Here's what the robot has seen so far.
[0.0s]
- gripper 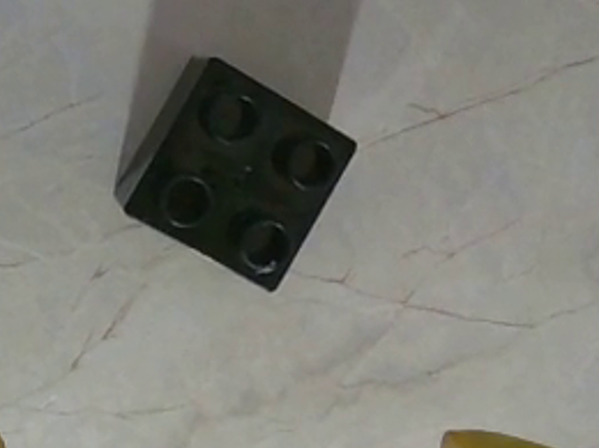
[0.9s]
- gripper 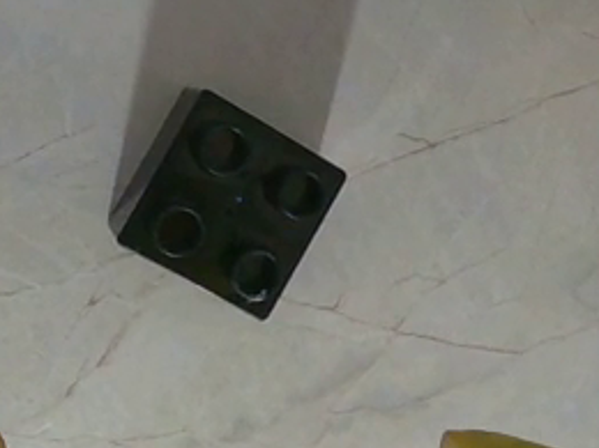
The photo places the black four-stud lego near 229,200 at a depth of 16.1 centimeters.
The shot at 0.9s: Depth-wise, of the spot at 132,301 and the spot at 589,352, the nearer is the spot at 132,301.
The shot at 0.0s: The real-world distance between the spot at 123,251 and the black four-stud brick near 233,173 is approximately 3.2 centimeters.
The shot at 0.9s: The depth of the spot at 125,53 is 17.0 centimeters.
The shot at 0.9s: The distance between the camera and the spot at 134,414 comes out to 18.2 centimeters.
